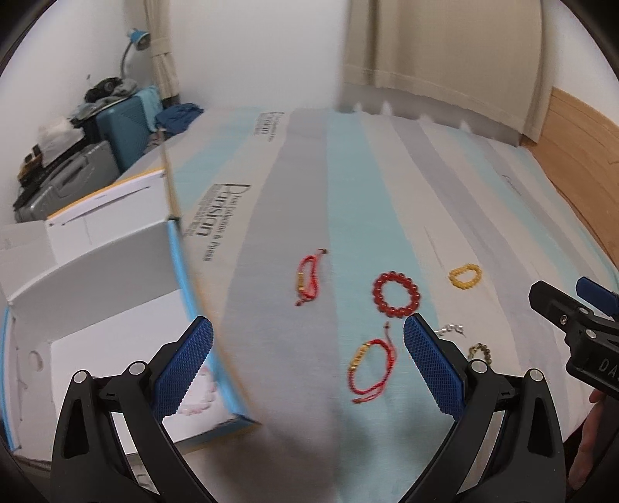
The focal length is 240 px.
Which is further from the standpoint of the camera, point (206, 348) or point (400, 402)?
point (400, 402)

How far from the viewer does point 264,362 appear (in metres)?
0.252

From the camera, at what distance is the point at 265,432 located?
0.196m

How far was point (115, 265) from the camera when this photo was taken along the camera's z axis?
0.753ft

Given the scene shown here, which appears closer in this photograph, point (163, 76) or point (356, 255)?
point (356, 255)

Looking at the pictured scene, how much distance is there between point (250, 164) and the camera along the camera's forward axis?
24.56 inches

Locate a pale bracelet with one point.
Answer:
(199,398)

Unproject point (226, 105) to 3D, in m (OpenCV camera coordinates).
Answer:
(-0.409, -0.749, 0.973)

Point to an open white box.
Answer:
[96, 309]

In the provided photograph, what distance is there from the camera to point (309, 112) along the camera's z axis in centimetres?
92.7

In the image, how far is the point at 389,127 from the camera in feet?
2.834

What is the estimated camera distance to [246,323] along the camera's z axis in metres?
0.286

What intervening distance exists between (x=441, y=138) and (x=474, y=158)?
0.175 m

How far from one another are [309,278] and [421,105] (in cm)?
115.3

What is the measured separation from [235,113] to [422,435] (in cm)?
120.5

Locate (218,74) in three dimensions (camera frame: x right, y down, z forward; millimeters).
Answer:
(-438, -877, 850)

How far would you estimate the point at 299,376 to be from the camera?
0.796 feet

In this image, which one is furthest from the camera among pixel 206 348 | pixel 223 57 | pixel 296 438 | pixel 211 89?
pixel 211 89

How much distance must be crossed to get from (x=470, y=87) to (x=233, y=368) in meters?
1.369
